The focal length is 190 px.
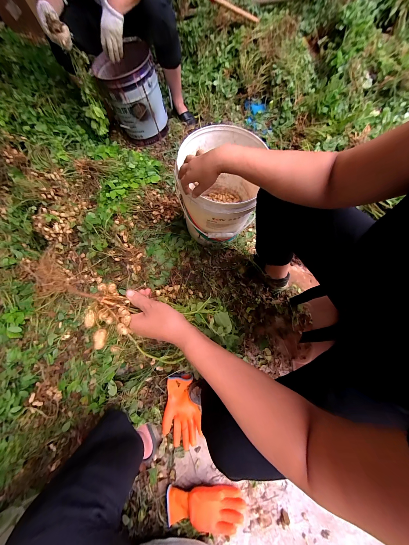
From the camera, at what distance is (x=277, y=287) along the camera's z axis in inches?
30.75

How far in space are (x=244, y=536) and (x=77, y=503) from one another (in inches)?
23.21

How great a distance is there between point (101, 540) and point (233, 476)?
34.0cm

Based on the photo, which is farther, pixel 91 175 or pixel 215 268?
pixel 91 175

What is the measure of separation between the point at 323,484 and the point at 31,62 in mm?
2178

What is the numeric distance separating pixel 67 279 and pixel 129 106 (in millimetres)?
893

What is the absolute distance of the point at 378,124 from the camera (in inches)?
29.96

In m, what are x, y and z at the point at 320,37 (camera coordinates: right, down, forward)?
(0.723, -1.457, 1.150)

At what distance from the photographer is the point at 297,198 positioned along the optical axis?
0.370 metres

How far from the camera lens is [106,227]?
0.740 meters

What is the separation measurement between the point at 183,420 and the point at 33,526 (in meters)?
0.440

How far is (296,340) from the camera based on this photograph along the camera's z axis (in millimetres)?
753

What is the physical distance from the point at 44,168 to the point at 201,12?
152.8cm

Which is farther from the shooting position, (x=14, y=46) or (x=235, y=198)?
(x=14, y=46)

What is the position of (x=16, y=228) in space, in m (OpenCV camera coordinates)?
(-0.838, -0.196, 0.825)

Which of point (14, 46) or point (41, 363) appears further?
point (14, 46)

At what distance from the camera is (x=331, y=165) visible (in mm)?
328

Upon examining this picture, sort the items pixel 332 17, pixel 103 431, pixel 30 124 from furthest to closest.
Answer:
1. pixel 332 17
2. pixel 30 124
3. pixel 103 431

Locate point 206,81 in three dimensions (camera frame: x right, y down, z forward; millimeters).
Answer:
(14, -1185, 1150)

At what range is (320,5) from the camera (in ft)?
4.108

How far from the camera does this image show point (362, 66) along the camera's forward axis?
871mm

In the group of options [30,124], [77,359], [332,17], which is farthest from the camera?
[332,17]

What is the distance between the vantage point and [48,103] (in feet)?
3.293
